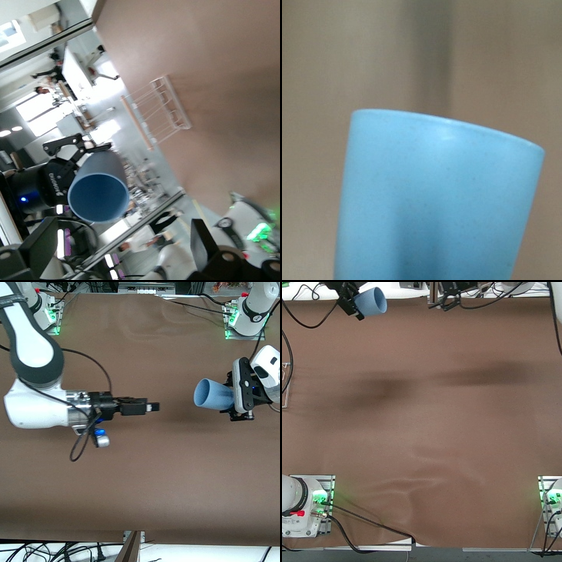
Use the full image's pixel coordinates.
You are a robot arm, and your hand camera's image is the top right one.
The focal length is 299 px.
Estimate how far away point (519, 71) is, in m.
0.688
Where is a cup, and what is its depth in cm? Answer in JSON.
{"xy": [436, 242], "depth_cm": 8.4}
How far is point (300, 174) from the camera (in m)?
0.518
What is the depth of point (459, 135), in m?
0.078
